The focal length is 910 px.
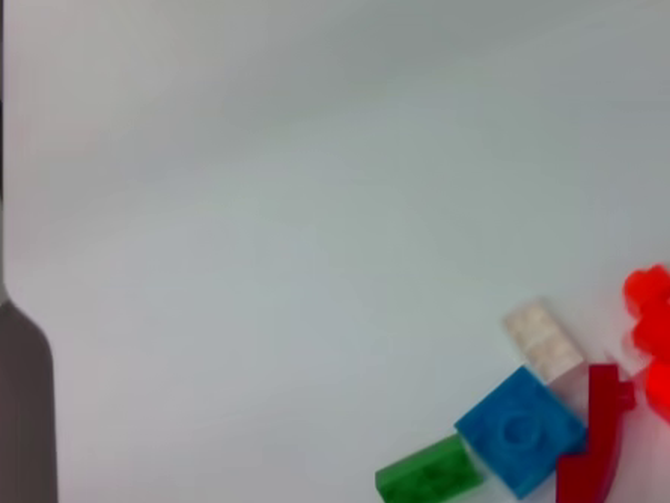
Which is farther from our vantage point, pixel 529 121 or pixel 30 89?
pixel 30 89

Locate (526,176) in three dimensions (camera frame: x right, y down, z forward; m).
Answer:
(0.079, -0.031, 0.370)

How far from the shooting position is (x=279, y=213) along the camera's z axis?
1.354 ft

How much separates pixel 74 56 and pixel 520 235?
315mm

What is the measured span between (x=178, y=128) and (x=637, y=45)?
229mm

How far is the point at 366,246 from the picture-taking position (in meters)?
0.382

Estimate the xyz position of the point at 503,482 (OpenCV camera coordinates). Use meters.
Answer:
(0.056, 0.077, 0.301)

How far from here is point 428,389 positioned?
33.3cm

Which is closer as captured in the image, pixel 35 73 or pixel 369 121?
pixel 369 121

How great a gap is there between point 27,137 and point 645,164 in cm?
33.8

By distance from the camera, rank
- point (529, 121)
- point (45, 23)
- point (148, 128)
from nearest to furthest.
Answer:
point (529, 121)
point (148, 128)
point (45, 23)

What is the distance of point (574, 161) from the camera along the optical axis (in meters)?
0.365

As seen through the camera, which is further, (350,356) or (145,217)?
(145,217)

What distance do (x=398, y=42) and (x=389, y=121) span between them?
0.051m

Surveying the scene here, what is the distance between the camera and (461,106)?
1.334ft

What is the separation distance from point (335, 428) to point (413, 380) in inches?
1.34

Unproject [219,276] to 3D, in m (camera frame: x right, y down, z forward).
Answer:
(-0.051, 0.011, 0.405)

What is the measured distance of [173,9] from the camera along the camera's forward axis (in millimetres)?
536

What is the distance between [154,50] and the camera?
52.1 cm

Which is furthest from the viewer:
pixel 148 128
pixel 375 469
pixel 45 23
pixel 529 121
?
pixel 45 23

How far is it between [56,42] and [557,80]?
0.318 meters

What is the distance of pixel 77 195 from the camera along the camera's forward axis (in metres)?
0.475

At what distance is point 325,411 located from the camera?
1.131 ft
